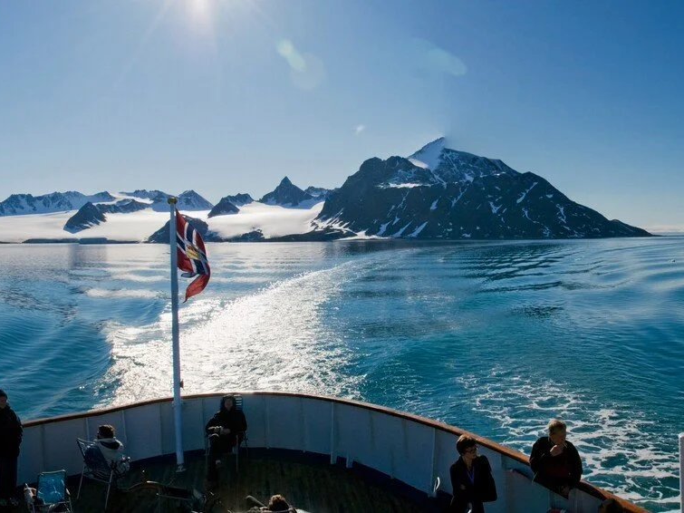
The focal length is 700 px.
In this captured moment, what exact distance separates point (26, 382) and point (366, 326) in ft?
63.3

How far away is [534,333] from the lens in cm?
3775

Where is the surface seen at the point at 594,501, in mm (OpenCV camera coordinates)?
(2805, 2760, 8140)

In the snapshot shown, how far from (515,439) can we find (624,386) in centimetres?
769

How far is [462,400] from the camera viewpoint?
24.1m

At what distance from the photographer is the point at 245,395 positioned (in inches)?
480

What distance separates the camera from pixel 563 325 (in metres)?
40.3

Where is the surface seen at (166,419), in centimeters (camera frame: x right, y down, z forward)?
(-310, 285, 1202)

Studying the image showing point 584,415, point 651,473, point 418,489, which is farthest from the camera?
point 584,415

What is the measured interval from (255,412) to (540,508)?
535 cm

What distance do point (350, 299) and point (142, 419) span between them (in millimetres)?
44433

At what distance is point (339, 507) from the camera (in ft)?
34.5

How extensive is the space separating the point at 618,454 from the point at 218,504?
1217 cm

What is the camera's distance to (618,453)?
1873 cm

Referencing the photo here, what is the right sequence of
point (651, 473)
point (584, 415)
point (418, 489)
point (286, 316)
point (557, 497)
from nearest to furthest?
point (557, 497), point (418, 489), point (651, 473), point (584, 415), point (286, 316)

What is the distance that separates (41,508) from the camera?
9013mm

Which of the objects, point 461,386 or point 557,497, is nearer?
point 557,497

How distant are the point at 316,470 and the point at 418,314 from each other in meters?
34.9

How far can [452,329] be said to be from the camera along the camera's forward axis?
39099 millimetres

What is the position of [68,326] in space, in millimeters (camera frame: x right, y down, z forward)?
(-17206, 4425, 42580)

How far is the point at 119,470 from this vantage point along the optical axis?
33.4 feet

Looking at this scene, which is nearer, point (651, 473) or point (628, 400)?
point (651, 473)

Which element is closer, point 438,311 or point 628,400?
point 628,400
